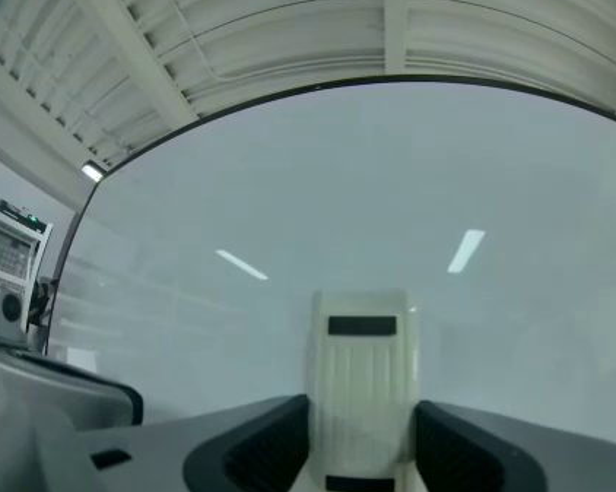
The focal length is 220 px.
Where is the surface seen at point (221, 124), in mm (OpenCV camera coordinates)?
(-138, -187, 331)

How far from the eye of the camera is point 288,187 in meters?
0.213

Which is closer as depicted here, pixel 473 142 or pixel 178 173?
pixel 473 142

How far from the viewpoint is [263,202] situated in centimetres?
21.8

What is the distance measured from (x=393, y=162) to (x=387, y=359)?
0.168 meters

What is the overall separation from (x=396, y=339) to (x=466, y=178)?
15.7cm

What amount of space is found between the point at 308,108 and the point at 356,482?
34.8 centimetres

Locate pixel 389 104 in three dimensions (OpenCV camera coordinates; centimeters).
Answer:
(8.4, -16.7, 22.7)

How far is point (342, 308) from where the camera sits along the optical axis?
0.097 m

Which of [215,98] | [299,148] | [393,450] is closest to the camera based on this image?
[393,450]

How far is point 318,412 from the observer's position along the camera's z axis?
8.2 centimetres

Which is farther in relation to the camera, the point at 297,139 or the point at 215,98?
the point at 215,98

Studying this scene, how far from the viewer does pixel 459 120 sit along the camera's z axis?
18.6cm

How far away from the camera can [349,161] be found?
20.2cm

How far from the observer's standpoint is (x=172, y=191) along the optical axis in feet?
0.965

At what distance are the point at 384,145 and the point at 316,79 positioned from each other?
5.092ft

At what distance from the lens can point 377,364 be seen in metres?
0.083

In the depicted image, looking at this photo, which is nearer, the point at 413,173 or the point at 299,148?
the point at 413,173

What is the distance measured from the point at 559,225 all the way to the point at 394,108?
206mm

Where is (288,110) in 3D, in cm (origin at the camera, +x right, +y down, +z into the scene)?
(-3.2, -17.9, 28.2)

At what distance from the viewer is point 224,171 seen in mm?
265

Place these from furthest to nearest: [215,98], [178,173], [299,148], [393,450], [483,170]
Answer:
1. [215,98]
2. [178,173]
3. [299,148]
4. [483,170]
5. [393,450]

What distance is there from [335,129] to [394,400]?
0.819 ft
